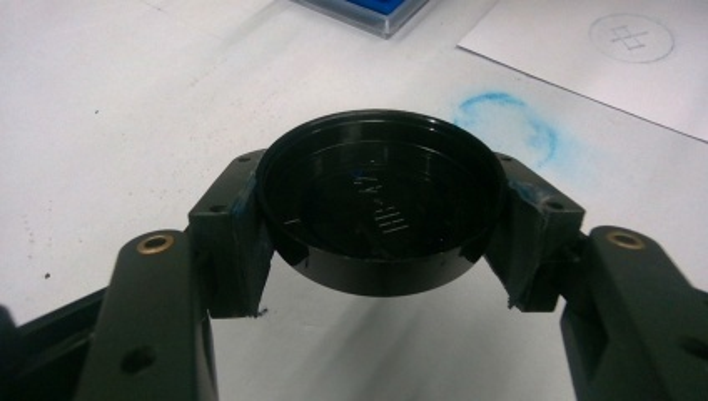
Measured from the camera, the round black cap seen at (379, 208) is 10.3 cm away.
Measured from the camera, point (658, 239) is 13.6 cm away.
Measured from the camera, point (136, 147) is 18.6 cm away.
